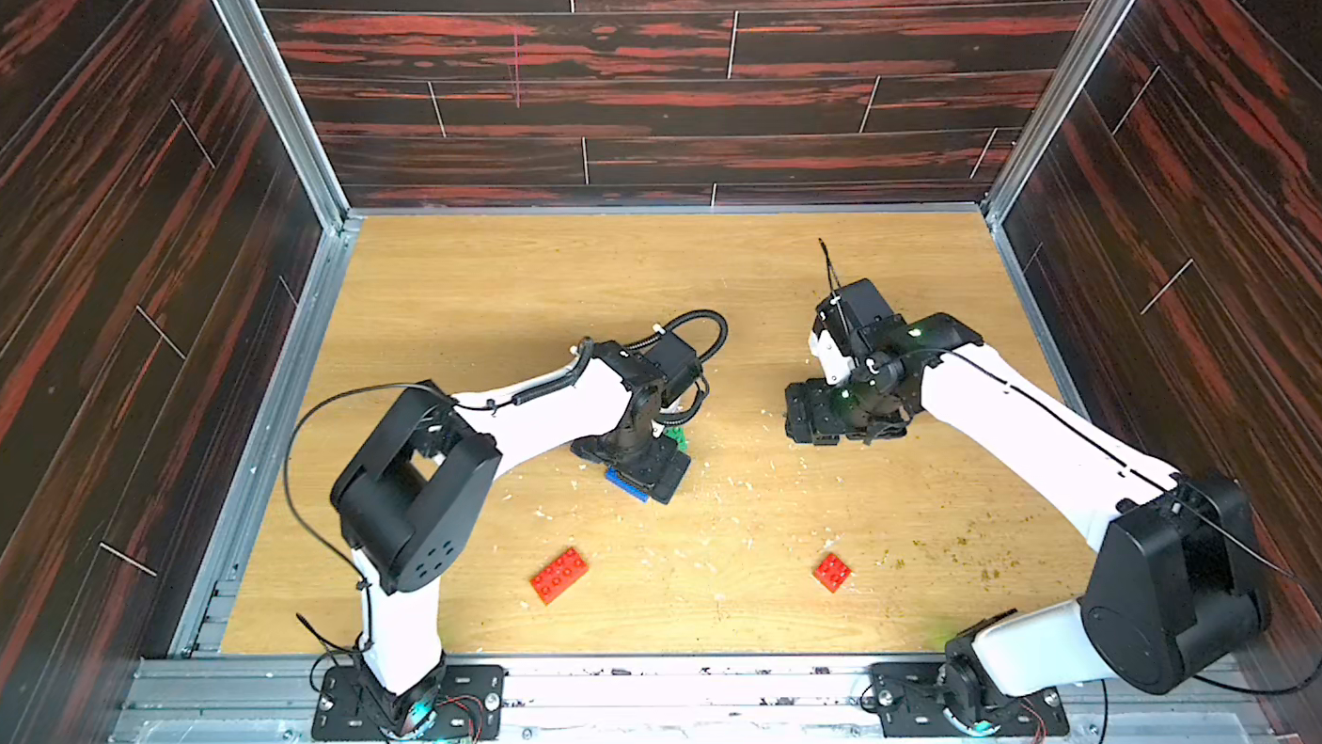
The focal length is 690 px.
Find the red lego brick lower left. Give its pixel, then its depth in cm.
(563, 573), 82.9 cm
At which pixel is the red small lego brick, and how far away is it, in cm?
(833, 573), 82.6 cm
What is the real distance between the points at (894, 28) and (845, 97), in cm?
12.2
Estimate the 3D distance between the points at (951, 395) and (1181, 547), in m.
0.176
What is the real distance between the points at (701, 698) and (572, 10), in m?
0.868
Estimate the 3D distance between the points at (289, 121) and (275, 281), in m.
0.251
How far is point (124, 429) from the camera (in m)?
0.755
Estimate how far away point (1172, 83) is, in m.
0.850
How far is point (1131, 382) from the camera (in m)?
0.924
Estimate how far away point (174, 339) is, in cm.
83.2
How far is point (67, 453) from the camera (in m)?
0.679
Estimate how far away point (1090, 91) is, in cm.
101.6
